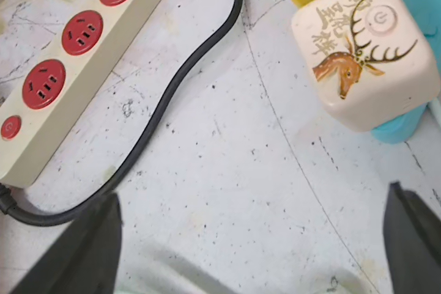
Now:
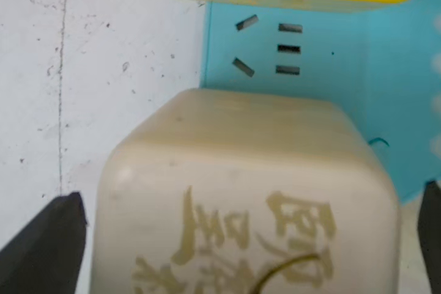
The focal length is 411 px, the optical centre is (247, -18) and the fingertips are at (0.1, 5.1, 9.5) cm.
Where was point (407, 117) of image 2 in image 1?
out of view
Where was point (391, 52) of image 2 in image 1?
out of view
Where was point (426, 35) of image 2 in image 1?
out of view
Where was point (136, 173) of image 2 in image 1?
[299, 15]
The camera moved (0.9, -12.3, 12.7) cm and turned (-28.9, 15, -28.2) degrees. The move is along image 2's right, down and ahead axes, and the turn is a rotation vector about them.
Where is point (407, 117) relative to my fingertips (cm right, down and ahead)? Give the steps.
Match in image 1: out of view, so can't triangulate
Estimated depth ~ 12.8 cm
Right of the camera ~ 5.0 cm
Down from the camera ~ 3.9 cm
Offset = (right, down, depth) - fingertips = (5.0, 3.9, 12.8) - (0.1, 5.1, 9.5) = (4.9, -1.2, 3.3) cm
Would closing now pinch that exact spot? no
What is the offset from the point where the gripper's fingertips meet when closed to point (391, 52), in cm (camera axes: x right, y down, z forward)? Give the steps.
Match in image 1: out of view, so can't triangulate
Estimated depth ~ 12.9 cm
Right of the camera = (x - centre x) * depth / focal length = (391 - 247) * 12.9 / 411 = 4.5 cm
Down from the camera = (y - centre y) * depth / focal length = (52 - (-18)) * 12.9 / 411 = 2.2 cm
Offset = (right, down, depth) - fingertips = (4.5, 2.2, 12.9) - (0.1, 5.1, 9.5) = (4.4, -2.9, 3.4) cm
Would closing now pinch that exact spot? no
